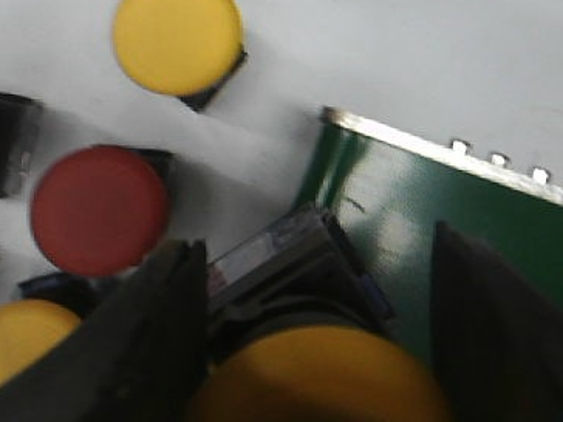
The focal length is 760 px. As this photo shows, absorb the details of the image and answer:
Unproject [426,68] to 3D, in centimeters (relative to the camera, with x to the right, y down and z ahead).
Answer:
(5.8, -5.7, 30.0)

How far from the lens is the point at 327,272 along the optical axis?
0.147 metres

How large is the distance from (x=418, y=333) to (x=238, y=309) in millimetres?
105

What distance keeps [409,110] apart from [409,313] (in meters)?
0.097

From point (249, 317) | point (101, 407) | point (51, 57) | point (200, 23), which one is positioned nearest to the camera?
point (101, 407)

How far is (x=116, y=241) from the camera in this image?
0.735ft

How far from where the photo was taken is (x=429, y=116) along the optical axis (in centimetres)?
30.2

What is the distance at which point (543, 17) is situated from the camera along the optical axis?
0.301m

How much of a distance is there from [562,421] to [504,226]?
16.4 cm

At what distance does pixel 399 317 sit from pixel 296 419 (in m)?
0.136

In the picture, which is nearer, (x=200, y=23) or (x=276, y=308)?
(x=276, y=308)

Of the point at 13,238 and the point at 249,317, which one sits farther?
the point at 13,238

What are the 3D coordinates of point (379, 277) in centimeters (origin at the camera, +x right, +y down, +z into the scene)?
(3.0, 2.0, 23.5)

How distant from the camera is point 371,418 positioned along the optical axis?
0.105 m

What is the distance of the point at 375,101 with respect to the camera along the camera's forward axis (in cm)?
30.0

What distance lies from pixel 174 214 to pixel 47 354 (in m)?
0.211

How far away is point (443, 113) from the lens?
30.2cm

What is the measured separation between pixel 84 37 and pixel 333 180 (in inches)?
4.83

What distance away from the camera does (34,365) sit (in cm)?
8.7

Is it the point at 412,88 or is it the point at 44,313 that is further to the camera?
the point at 412,88

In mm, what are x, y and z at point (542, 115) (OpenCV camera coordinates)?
(107, -39, 305)

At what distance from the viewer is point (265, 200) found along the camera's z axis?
0.300 meters

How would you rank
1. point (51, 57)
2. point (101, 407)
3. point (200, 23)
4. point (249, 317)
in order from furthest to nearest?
point (51, 57) → point (200, 23) → point (249, 317) → point (101, 407)
